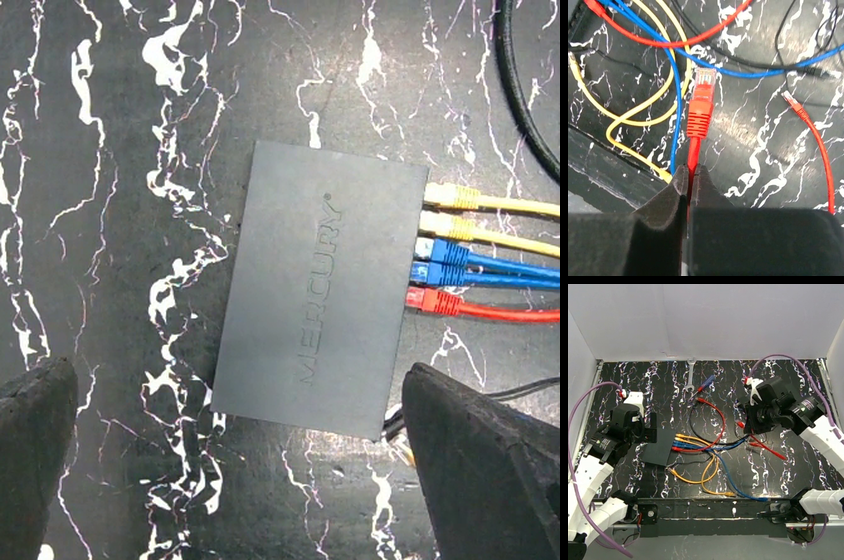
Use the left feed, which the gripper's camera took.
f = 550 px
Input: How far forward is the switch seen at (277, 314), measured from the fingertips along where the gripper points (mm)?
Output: Approximately 113 millimetres.
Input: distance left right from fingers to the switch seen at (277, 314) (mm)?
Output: That's 20 millimetres to the right.
